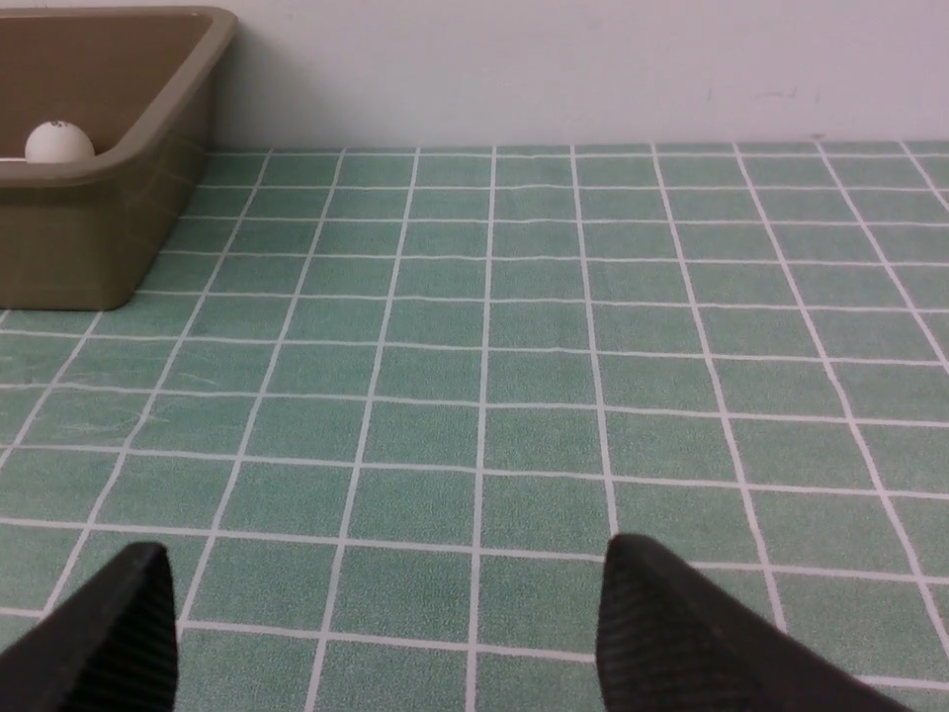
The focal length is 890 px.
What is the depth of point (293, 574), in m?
0.313
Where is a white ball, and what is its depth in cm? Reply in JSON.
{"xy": [58, 144], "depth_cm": 53.8}
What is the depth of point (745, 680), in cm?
8.1
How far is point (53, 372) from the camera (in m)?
0.414
